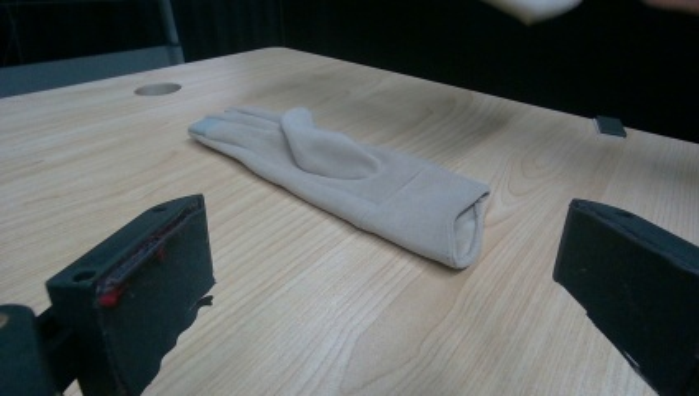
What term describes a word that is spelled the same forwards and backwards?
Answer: Such a word is called a palindrome.
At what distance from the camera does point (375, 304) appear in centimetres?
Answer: 16.4 cm
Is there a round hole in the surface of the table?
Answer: Yes, there is a round hole in the surface of the table.
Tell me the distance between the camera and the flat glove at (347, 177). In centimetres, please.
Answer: 25.8 cm
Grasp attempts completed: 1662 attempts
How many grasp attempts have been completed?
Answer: A total of 1662 grasp attempts have been completed.
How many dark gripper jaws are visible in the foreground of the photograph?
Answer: Two dark gripper jaws are visible in the foreground.
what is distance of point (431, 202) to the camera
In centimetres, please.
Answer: 23.5 cm
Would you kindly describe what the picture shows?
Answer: The picture shows a pale grey glove with a long cuff lying on a light wood-grain table, with dark gripper jaws on either side in the foreground and a dark background beyond.
